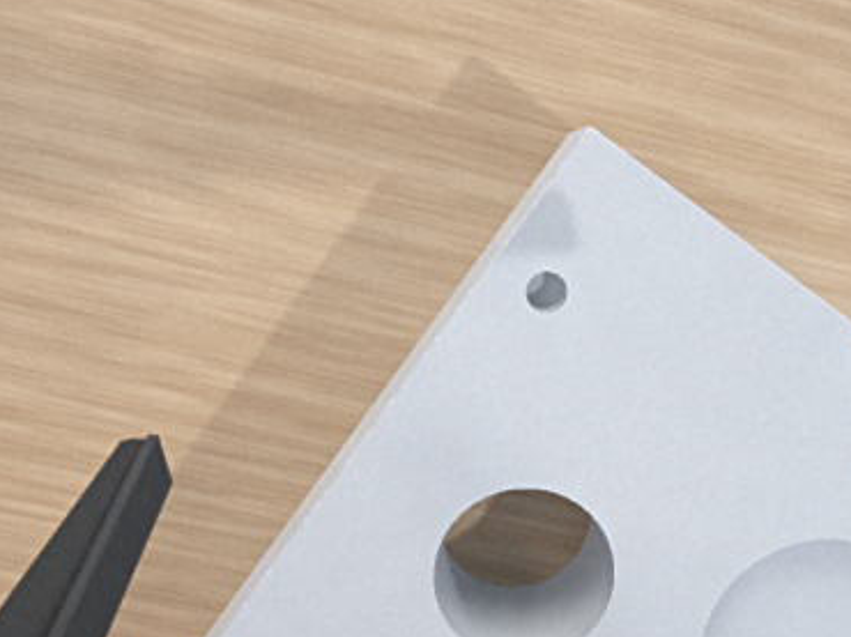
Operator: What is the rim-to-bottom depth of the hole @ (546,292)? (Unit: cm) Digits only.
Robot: 0.6
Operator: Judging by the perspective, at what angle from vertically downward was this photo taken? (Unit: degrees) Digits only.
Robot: 9
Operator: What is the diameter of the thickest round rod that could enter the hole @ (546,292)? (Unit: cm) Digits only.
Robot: 0.9
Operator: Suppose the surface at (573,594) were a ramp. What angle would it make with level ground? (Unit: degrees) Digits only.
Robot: 90
